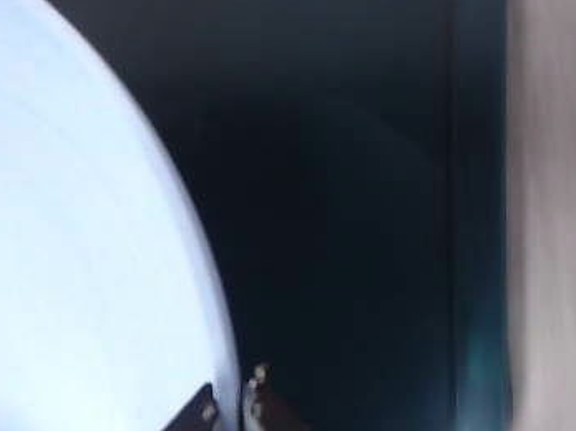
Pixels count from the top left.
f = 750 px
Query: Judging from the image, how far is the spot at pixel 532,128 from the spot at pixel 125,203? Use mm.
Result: 105 millimetres
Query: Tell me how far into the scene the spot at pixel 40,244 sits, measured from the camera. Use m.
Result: 0.168 metres
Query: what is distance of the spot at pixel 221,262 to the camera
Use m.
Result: 0.224 metres
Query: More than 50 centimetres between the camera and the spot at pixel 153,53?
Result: no
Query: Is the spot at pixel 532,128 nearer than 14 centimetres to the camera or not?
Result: no
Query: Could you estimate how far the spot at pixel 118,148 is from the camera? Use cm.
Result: 15.0 centimetres
